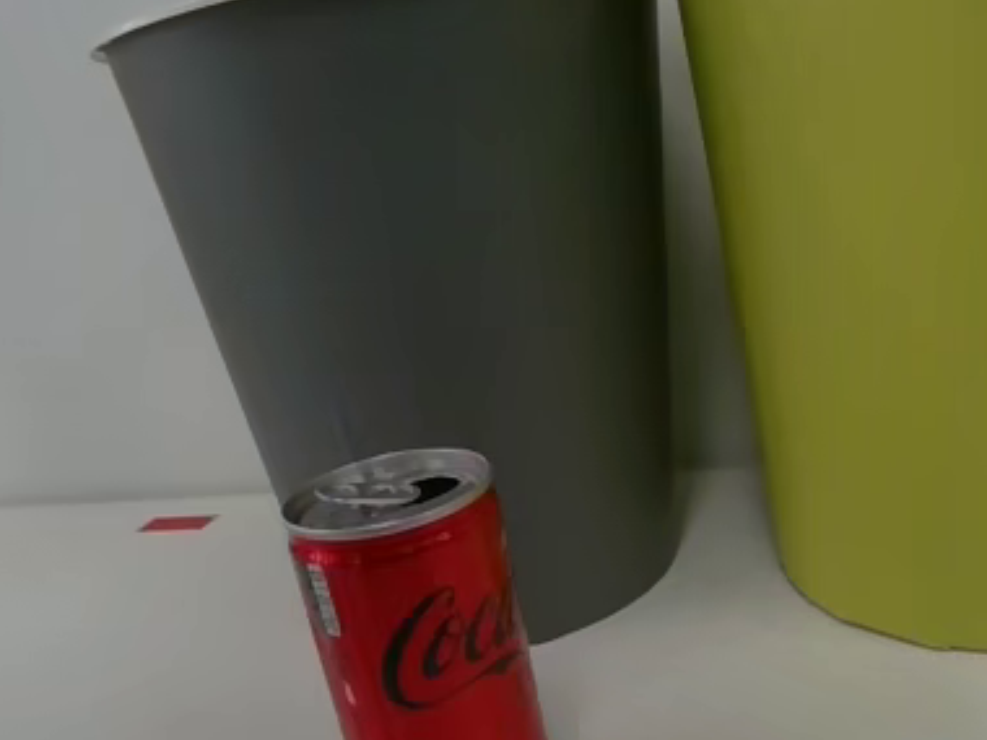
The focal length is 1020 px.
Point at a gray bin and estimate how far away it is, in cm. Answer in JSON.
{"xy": [422, 234], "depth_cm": 31.2}
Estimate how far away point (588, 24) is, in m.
0.307
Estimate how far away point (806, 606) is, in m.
0.371
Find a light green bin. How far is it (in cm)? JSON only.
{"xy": [954, 209], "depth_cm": 26.6}
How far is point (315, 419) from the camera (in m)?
0.351
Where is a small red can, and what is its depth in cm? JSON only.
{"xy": [422, 671], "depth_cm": 23.6}
